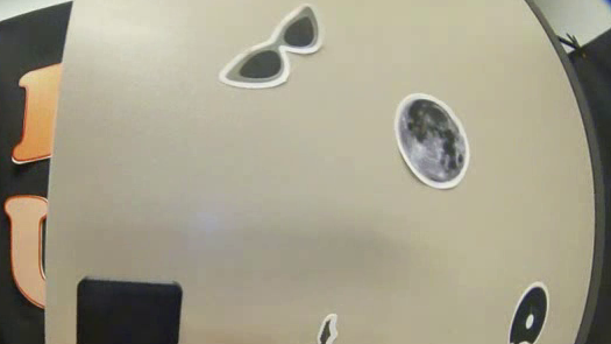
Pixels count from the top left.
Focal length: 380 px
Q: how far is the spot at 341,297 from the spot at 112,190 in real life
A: Close to 10.1 cm.
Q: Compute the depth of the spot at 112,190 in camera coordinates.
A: It's roughly 12.7 cm from the lens.
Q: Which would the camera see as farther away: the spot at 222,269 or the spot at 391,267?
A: The spot at 391,267 is further away.
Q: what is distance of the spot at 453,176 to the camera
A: Close to 17.0 cm.
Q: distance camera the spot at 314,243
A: 14.7 cm.
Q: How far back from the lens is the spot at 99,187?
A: Its depth is about 12.6 cm.
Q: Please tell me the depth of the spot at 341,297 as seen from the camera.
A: Estimated at 14.5 cm.
